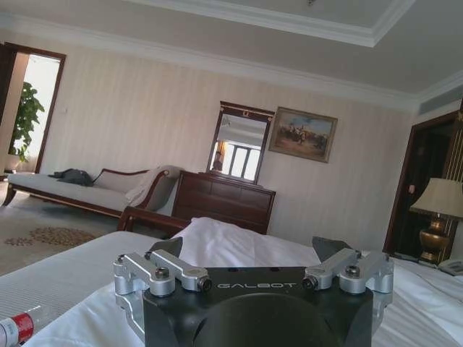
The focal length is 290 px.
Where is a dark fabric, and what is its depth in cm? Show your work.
Position in the image: (74, 176)
Opposite edges: (54, 172), (91, 179)
Apparent size = sqrt((91 - 54)^2 + (179 - 172)^2) = 38 px
Actual size: about 45.9 cm
Distance = focal length * actual size / apparent size = 290 * 45.9 / 38 = 350.3 cm
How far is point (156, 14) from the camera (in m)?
3.023
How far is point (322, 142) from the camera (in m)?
3.669
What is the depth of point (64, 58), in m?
3.914
